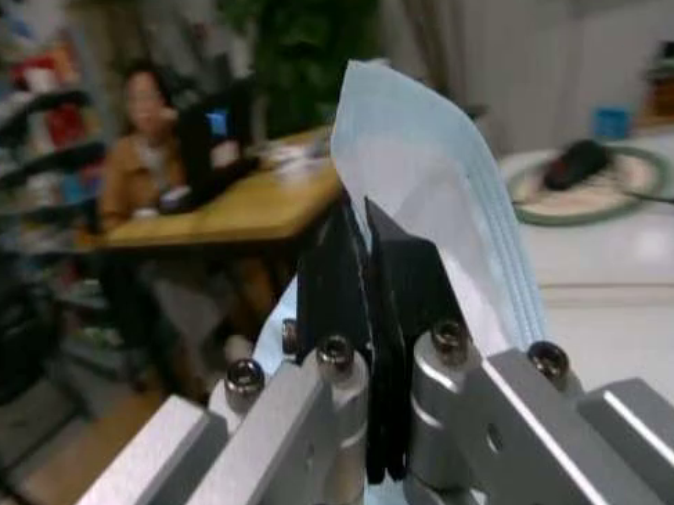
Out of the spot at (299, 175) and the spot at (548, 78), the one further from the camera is the spot at (548, 78).
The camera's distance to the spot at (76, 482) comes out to 2.0 m.
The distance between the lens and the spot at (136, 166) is 1.8 m.
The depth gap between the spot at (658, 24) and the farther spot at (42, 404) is 0.7 m.
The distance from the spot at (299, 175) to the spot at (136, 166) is 0.9 m.
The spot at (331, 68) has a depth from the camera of 2.4 m.
